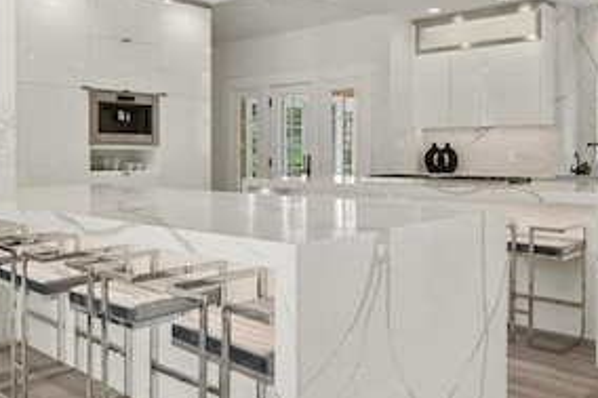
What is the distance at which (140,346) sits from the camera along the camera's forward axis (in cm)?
282

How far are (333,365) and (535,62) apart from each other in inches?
208

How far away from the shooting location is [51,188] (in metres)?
3.59

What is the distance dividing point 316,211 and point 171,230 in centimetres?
56

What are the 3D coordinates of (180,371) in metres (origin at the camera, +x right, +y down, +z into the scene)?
(-0.51, 0.72, 2.68)

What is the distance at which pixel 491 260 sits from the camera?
2.38 m

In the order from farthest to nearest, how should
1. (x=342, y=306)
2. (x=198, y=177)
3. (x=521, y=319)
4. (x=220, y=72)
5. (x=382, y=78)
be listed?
(x=220, y=72) > (x=382, y=78) > (x=198, y=177) > (x=521, y=319) > (x=342, y=306)

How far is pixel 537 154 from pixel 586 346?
116 inches

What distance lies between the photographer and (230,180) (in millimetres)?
8760

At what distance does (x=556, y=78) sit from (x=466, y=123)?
921 millimetres

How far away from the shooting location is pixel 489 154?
6836 millimetres

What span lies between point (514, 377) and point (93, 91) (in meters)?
3.81

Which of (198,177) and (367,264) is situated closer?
(367,264)

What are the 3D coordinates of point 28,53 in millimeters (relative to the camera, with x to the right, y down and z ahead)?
(-2133, -1146, 4683)

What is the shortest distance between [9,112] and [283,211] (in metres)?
3.44

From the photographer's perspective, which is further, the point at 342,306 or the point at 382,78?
the point at 382,78

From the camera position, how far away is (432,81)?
6.80 metres

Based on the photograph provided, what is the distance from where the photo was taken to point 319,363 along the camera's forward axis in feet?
5.21

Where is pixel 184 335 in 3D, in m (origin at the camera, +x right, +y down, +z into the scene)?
(-0.37, 0.43, 2.02)

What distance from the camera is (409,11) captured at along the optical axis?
22.0 ft

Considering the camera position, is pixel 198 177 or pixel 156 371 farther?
pixel 198 177

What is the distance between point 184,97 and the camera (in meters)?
5.89

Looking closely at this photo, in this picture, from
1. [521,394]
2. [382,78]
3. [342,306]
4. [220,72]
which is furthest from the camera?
[220,72]
